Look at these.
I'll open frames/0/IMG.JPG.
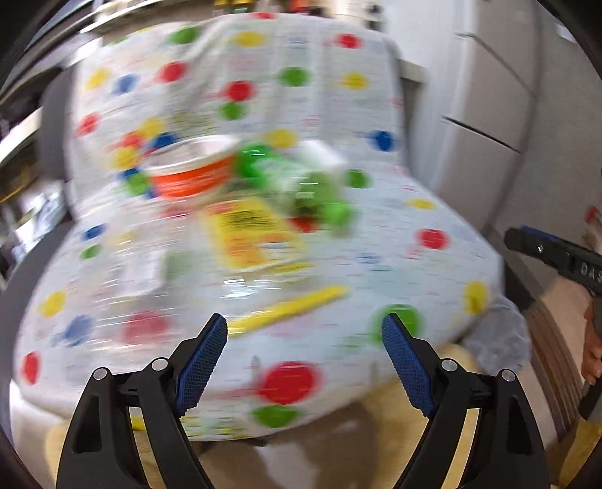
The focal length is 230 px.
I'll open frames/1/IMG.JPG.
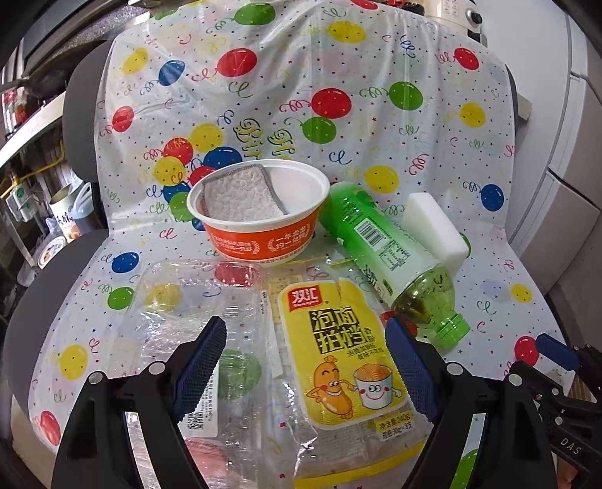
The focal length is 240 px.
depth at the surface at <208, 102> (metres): 0.240
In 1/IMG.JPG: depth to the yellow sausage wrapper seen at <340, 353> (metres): 0.159
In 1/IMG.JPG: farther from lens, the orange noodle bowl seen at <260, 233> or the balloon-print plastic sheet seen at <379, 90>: balloon-print plastic sheet
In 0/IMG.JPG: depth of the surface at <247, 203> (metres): 0.277
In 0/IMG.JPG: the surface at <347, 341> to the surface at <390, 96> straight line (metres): 0.469
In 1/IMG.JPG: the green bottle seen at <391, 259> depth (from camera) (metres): 0.201
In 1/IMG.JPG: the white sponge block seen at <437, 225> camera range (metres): 0.221
